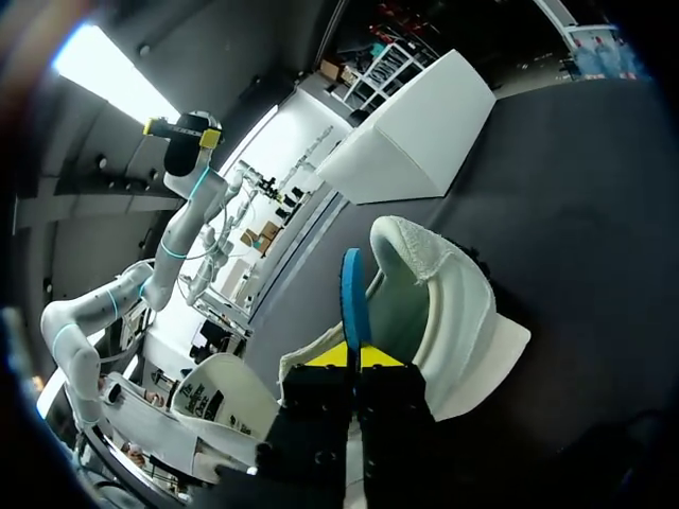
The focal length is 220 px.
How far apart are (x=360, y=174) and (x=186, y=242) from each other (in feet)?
1.60

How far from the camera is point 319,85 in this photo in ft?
12.28

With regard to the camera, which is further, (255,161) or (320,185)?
(255,161)

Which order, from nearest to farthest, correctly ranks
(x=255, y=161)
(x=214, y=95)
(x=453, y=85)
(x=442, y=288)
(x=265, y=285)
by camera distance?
(x=442, y=288)
(x=453, y=85)
(x=265, y=285)
(x=214, y=95)
(x=255, y=161)

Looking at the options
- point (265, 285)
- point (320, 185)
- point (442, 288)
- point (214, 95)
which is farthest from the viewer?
point (214, 95)

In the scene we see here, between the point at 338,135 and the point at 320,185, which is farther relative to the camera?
the point at 338,135

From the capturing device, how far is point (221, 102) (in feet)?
9.27

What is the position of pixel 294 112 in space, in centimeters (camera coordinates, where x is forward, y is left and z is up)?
(386.0, 130.1, 315.4)

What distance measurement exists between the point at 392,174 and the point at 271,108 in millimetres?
4783

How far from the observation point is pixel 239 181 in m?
1.29

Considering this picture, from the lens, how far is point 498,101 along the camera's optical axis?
0.30 metres

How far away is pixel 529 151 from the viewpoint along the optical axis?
186mm

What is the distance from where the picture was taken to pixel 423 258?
0.10 metres

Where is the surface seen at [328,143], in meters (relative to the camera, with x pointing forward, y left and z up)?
(4.104, 0.557, 2.407)

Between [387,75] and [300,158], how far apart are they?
204.2cm

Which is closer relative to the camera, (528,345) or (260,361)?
(528,345)

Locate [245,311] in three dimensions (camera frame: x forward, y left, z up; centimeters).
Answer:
(188.4, 103.5, -47.3)

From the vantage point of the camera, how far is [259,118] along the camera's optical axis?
3.57 m

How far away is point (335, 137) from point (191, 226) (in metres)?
4.41

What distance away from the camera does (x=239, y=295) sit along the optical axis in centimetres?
397.6

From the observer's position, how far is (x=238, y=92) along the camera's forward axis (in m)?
2.99

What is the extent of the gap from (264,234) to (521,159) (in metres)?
4.35

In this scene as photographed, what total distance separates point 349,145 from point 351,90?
14.631 feet
